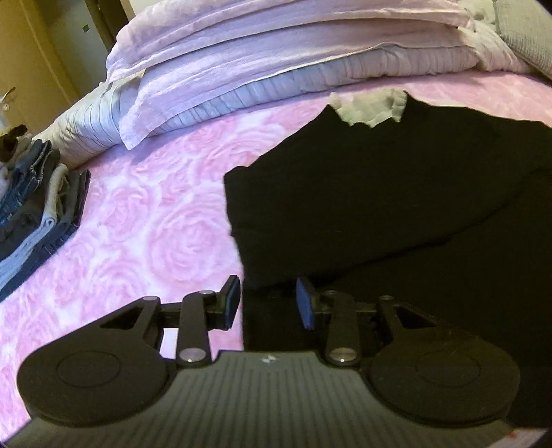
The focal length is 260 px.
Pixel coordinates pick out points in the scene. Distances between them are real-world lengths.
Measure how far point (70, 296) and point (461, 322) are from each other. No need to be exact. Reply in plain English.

Roughly 0.43 m in a straight line.

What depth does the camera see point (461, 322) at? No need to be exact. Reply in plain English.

Maybe 0.13 m.

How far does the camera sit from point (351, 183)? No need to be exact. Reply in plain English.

I'd estimate 0.25 m.

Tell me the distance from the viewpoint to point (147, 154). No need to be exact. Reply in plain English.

It's 0.44 m away.

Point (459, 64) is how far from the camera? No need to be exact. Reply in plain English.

That's 0.36 m.

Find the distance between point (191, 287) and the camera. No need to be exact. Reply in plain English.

Close to 0.24 m.

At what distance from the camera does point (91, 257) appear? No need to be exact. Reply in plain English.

Roughly 0.30 m.

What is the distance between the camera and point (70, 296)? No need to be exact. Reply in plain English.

Somewhere near 0.26 m.

